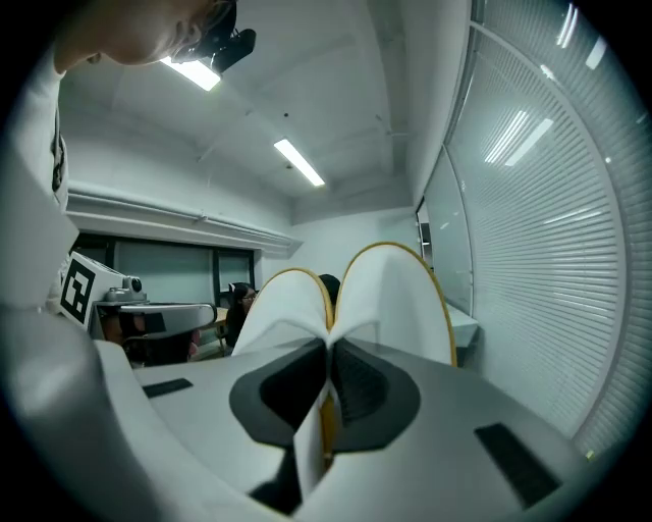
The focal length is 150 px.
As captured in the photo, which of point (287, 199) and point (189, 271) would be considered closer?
point (189, 271)

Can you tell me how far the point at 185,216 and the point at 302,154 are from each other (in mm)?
1669

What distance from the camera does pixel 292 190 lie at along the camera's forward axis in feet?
11.63

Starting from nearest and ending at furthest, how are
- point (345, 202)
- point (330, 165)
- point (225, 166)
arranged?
point (225, 166) → point (330, 165) → point (345, 202)

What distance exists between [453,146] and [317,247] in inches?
120.69

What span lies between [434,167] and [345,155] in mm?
1712

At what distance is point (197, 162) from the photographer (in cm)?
174.1

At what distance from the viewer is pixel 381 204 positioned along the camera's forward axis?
3.05 metres

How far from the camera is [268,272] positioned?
10.792 feet

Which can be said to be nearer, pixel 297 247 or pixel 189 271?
pixel 189 271

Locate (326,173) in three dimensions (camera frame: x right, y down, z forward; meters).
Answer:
(-0.016, -1.903, 3.077)

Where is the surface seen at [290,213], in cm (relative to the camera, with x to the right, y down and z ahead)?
(-95.8, -126.8, 390.6)

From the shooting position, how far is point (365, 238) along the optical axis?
10.344ft

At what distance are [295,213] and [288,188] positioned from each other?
690 millimetres

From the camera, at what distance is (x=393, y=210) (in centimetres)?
294.8

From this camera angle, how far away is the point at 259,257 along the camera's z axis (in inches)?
123.56

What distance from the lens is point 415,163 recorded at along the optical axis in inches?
80.60

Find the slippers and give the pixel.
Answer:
(392, 297)
